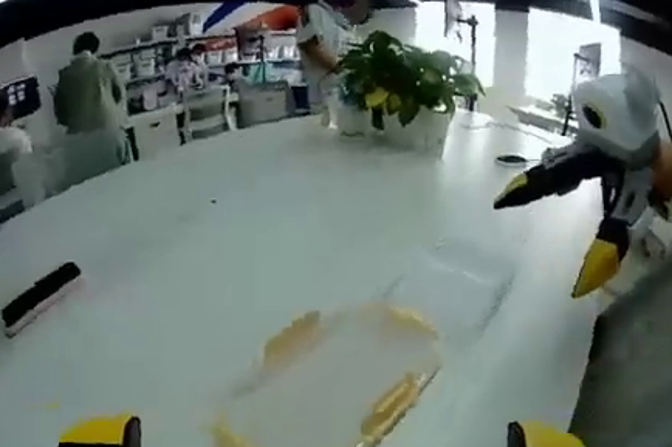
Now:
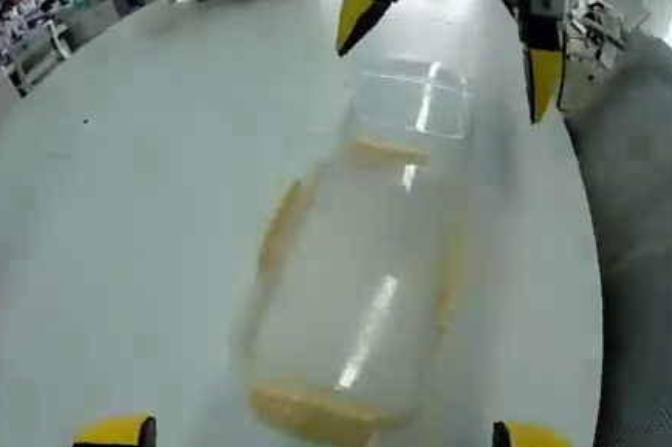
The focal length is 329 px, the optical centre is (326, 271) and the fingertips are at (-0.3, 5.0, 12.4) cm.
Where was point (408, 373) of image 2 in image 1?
out of view
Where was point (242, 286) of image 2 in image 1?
[251, 362]
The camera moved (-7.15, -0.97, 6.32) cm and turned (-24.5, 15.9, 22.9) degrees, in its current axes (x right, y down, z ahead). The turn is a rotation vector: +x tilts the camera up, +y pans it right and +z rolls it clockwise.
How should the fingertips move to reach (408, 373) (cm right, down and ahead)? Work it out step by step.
Match in image 1: out of view, so can't triangulate
Depth by eye ≈ 16.7 cm
Right of the camera ≈ 4.4 cm
Down from the camera ≈ 5.5 cm
Offset = (right, down, depth) − fingertips = (4.4, 5.5, 16.7) − (-0.3, 5.0, 12.4) = (4.7, 0.5, 4.3) cm
Would the fingertips close on that exact spot? no
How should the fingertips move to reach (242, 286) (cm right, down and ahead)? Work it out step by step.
Match in image 1: (251, 362)
Lens distortion: small
Without the rotation = (251, 362) rotated by (24.5, -15.9, -22.9) degrees = (170, 266)
Shift in x = 170 − 242 = -72 px
Pixels from centre = 170 − 326 = -156 px
Depth = (focal length × move right − pixels from centre × move ahead) / shift = (329 × (-7.15) − (-156) × 6.32) / (-72) = (-2352.35 − (-985.92)) / (-72) = -1366.43 / (-72) = 19.0 cm
Right of the camera ≈ -5.0 cm
Down from the camera ≈ 0.9 cm
Offset = (right, down, depth) − fingertips = (-5.0, 0.9, 19.0) − (-0.3, 5.0, 12.4) = (-4.7, -4.1, 6.6) cm
Would the fingertips close on that exact spot? no
